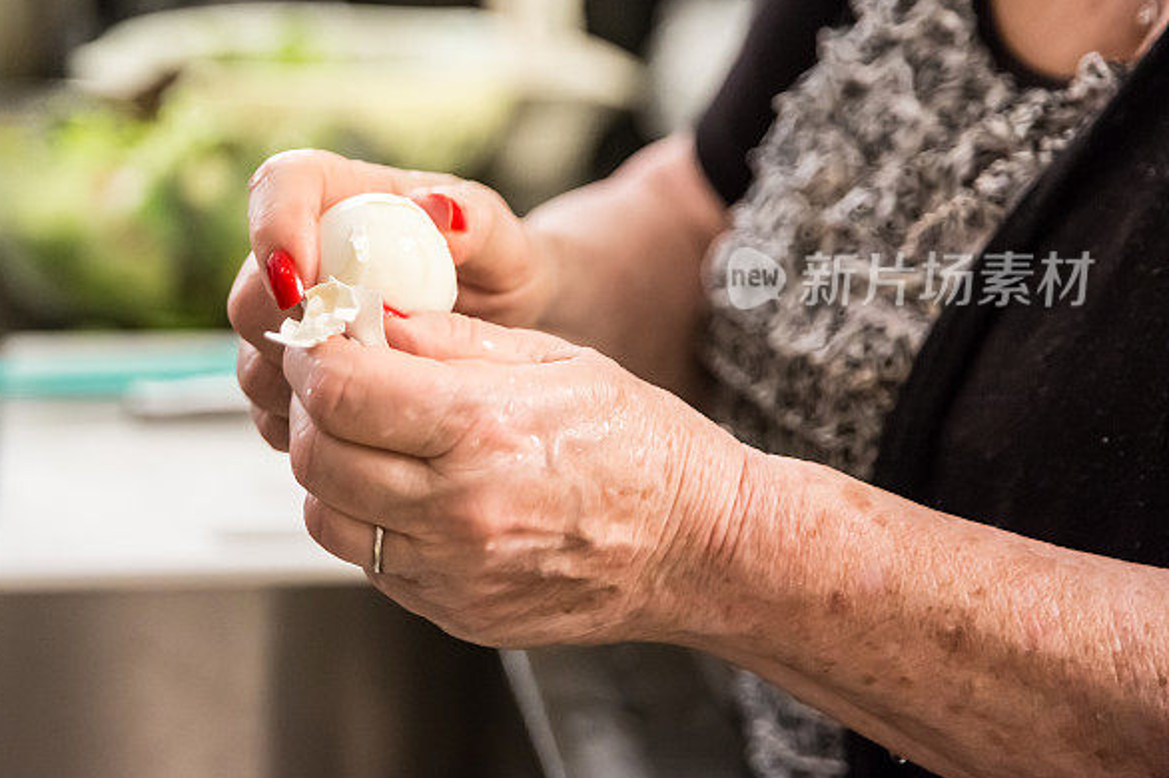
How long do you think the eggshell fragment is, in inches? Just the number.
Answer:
1.3
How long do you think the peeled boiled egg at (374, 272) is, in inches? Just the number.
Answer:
2.2
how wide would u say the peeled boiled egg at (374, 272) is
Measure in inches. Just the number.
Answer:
1.4
